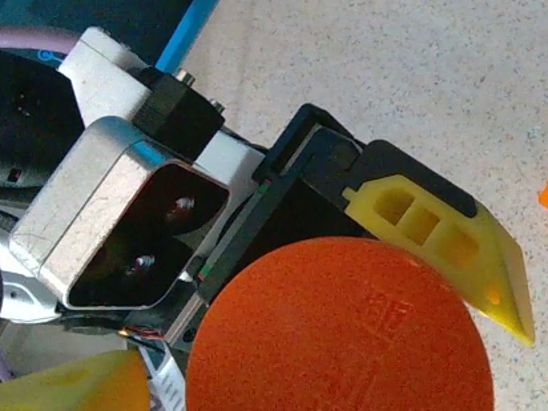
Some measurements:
Prompt: Which way is the bottle from the fingertips, left or right, and how far?
Response: 2 millimetres to the left

